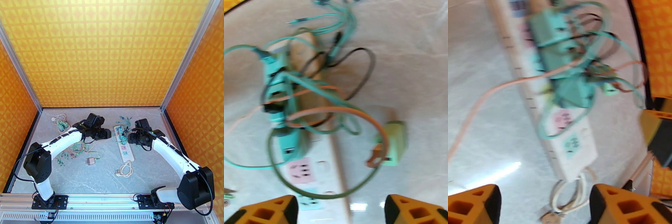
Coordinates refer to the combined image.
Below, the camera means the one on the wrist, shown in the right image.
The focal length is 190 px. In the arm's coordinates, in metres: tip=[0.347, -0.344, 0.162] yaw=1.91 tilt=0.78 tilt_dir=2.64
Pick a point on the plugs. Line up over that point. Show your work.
Plugs: pixel (555, 42)
Going straight down, the gripper lands at: (471, 139)
Offset right in the picture ≈ 0.072 m
Offset up in the picture ≈ 0.112 m
Picture right, in the arm's axes = (cos(yaw), sin(yaw)) = (cos(1.91), sin(1.91)) = (-0.333, 0.943)
Picture up, in the arm's axes = (-sin(yaw), cos(yaw)) = (-0.943, -0.333)
Move = offset right × picture right + offset up × picture up = 0.072 × (-0.333, 0.943) + 0.112 × (-0.943, -0.333) = (-0.130, 0.031) m
Target = tip + move = (0.347, -0.344) + (-0.130, 0.031) = (0.217, -0.313) m
Distance to move = √((-0.130)² + 0.031²) = 0.134 m
Lined up already (within 0.02 m)? 0.134 ≥ 0.02, so no
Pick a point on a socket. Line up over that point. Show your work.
Socket: pixel (572, 147)
Going straight down, the gripper lands at: (471, 139)
Offset right in the picture ≈ 0.141 m
Offset up in the picture ≈ -0.021 m
Picture right, in the arm's axes = (cos(yaw), sin(yaw)) = (cos(1.91), sin(1.91)) = (-0.333, 0.943)
Picture up, in the arm's axes = (-sin(yaw), cos(yaw)) = (-0.943, -0.333)
Move = offset right × picture right + offset up × picture up = 0.141 × (-0.333, 0.943) + (-0.021) × (-0.943, -0.333) = (-0.027, 0.140) m
Target = tip + move = (0.347, -0.344) + (-0.027, 0.140) = (0.320, -0.204) m
Distance to move = √((-0.027)² + 0.140²) = 0.143 m
Lined up already (within 0.02 m)? 0.143 ≥ 0.02, so no
